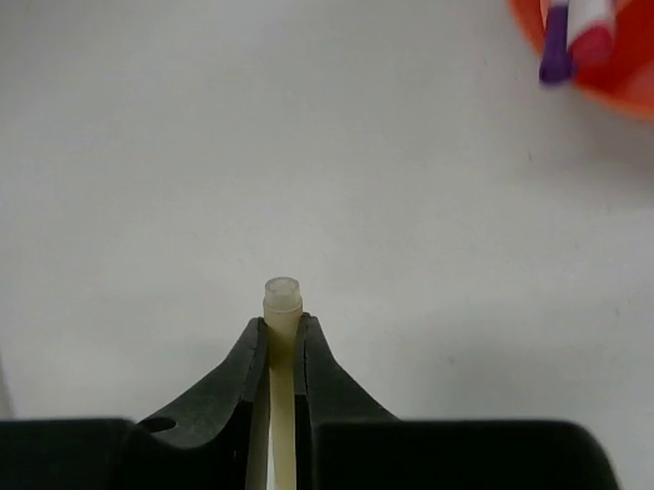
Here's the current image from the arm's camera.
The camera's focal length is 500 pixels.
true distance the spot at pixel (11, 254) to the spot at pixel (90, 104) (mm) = 265
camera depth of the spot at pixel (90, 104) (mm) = 489
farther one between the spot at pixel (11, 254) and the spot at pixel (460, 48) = spot at pixel (11, 254)
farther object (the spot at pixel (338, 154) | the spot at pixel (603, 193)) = spot at pixel (338, 154)
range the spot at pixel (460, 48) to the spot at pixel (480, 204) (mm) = 91
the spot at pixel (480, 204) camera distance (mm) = 297
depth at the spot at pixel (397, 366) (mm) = 339
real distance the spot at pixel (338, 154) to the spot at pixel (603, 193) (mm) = 163
